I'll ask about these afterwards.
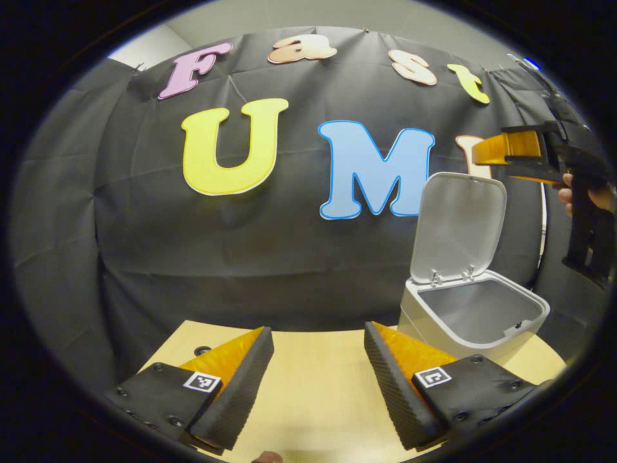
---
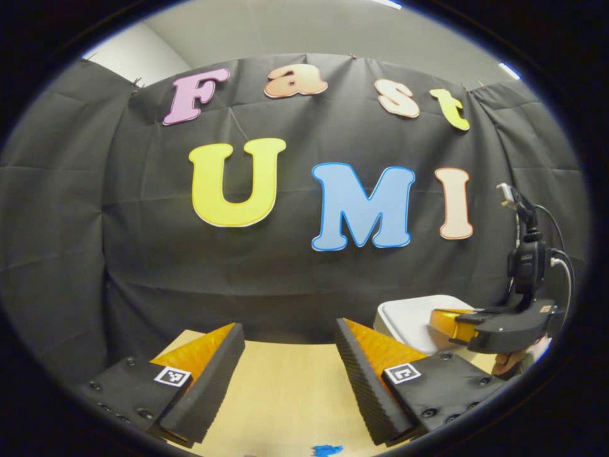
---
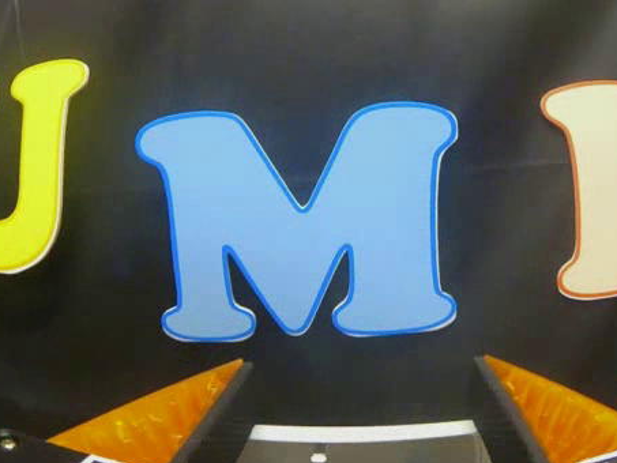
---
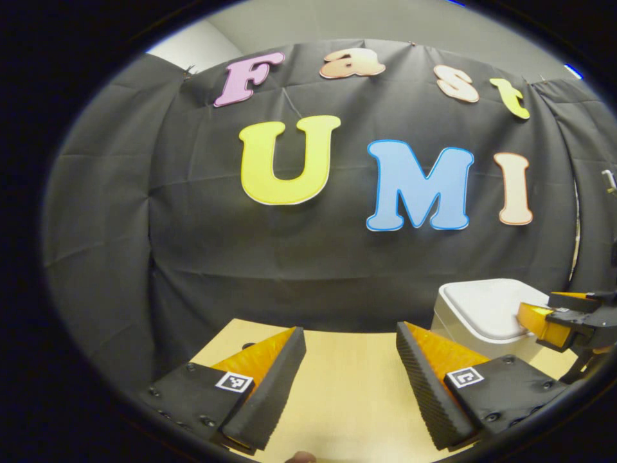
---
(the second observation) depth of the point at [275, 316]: 67.4 centimetres
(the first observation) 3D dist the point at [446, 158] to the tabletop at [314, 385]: 85.7 centimetres
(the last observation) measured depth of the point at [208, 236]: 75.1 centimetres
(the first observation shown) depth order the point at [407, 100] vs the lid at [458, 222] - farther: The point at [407, 100]
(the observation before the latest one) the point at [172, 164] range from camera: 45.0 centimetres
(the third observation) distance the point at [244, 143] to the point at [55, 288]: 30.9 centimetres
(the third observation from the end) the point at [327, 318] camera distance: 67.8 centimetres
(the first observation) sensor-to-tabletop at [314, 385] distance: 34.0 centimetres
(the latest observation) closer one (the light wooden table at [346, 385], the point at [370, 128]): The light wooden table at [346, 385]
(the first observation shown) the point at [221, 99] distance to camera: 52.9 centimetres
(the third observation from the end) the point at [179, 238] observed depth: 64.7 centimetres
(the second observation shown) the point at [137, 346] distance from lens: 61.2 centimetres
